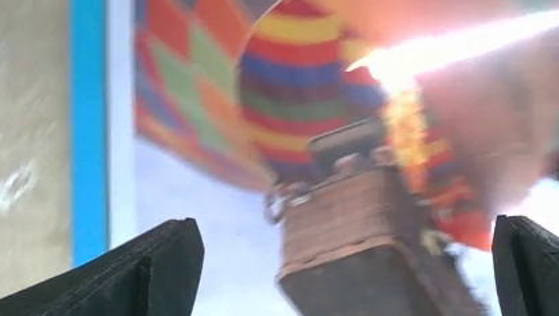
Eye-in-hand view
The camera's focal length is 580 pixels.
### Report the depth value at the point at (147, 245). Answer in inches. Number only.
4.9

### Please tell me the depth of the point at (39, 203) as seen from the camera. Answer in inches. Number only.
15.3

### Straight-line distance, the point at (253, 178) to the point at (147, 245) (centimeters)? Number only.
25.4

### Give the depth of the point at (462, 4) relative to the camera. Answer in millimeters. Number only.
338

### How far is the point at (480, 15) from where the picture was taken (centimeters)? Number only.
33.4

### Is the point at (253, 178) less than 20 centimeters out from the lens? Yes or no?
No

